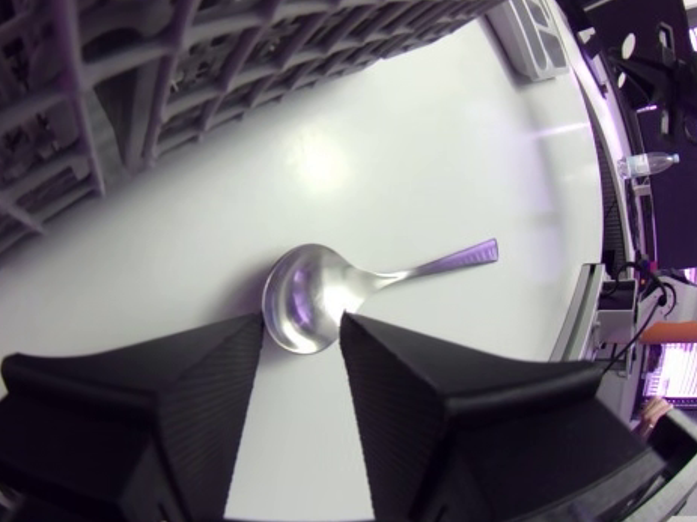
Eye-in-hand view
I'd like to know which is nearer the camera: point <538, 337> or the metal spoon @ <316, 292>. metal spoon @ <316, 292>
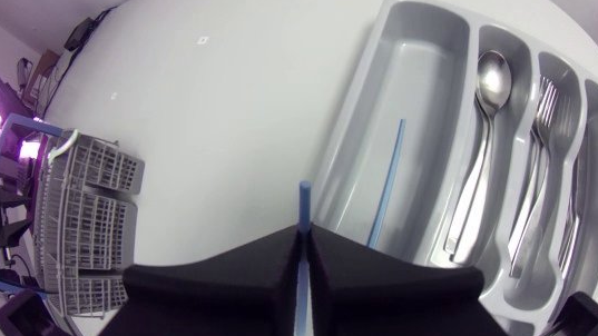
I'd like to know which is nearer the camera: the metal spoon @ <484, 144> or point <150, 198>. metal spoon @ <484, 144>
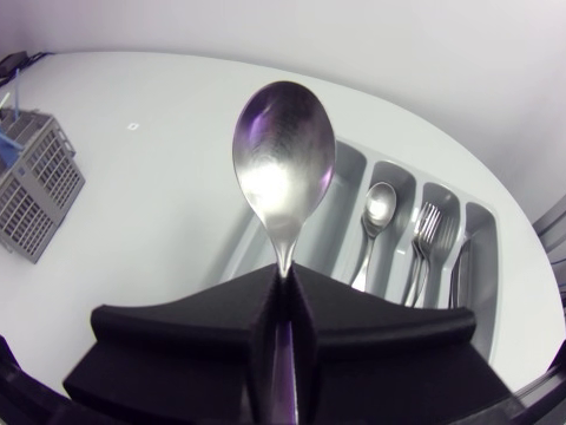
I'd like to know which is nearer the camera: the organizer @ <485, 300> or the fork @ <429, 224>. organizer
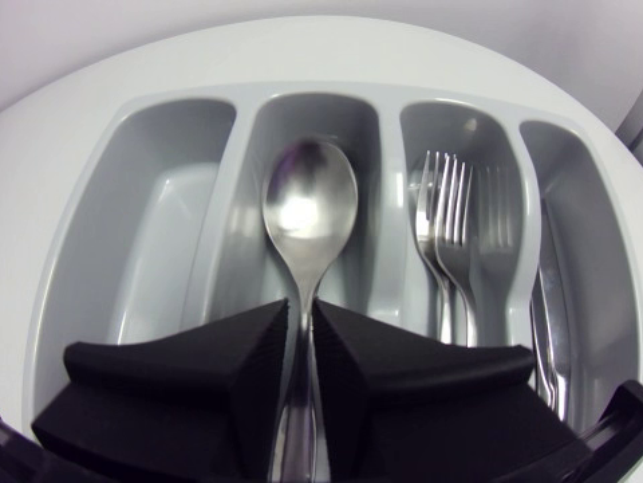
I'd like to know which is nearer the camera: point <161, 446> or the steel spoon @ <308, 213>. point <161, 446>
